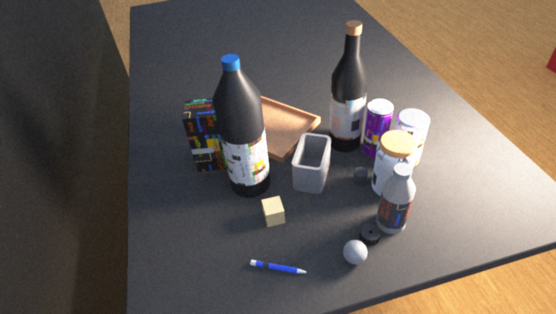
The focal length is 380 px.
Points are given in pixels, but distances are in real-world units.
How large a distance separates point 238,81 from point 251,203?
280mm

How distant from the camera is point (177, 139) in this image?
0.978 metres

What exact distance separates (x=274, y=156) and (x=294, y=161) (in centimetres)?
11.4

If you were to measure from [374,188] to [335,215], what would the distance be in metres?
0.105

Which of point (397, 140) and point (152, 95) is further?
point (152, 95)

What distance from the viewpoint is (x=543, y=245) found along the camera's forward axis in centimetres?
69.8

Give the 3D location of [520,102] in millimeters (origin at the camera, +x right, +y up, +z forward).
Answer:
(1584, 357, 2490)

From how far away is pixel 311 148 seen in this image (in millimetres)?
870

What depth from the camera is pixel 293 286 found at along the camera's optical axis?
670mm

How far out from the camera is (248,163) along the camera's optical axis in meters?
0.750

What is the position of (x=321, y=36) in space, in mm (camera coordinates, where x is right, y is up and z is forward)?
(152, 420, 1328)

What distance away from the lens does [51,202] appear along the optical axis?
727mm

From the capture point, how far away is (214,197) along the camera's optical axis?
2.718 ft

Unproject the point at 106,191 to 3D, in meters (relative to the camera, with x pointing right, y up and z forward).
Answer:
(-0.483, -0.099, 1.076)

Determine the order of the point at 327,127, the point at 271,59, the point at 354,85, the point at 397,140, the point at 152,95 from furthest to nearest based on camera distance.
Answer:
the point at 271,59
the point at 152,95
the point at 327,127
the point at 354,85
the point at 397,140

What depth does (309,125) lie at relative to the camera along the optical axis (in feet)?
3.210

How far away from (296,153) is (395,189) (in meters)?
0.227

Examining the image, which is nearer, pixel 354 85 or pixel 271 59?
pixel 354 85

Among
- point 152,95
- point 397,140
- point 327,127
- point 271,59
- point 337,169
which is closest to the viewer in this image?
point 397,140

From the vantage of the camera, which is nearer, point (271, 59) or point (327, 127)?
point (327, 127)

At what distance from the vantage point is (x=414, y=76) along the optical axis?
111.6cm

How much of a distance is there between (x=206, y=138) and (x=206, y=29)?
75.0cm

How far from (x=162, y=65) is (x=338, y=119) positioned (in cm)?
68.9
